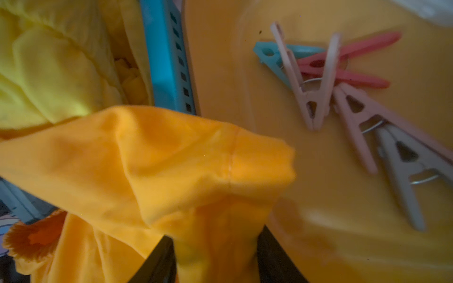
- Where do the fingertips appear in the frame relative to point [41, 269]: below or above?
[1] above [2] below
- [1] above
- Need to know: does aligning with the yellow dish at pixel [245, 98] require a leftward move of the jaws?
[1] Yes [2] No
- [2] No
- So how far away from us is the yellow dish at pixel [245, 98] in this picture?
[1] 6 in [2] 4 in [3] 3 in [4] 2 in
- [1] 6 in
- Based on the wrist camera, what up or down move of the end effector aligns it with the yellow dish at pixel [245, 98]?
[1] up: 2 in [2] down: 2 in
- [1] up: 2 in
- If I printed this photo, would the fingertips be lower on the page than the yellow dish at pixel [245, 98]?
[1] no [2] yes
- [2] yes
